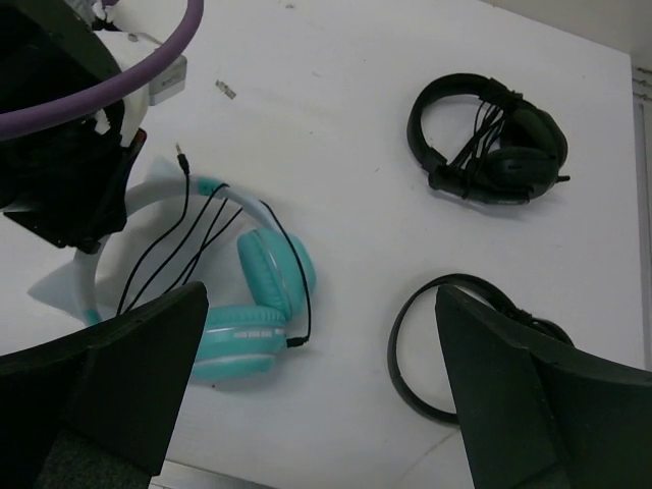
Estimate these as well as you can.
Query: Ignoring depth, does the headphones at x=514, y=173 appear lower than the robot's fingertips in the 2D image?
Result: No
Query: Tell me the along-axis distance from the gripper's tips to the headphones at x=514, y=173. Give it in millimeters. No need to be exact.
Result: 253
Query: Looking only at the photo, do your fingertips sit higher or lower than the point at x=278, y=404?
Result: Higher
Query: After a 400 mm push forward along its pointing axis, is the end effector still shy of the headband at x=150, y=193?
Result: No
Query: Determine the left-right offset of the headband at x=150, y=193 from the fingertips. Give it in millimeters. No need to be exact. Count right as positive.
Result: -163
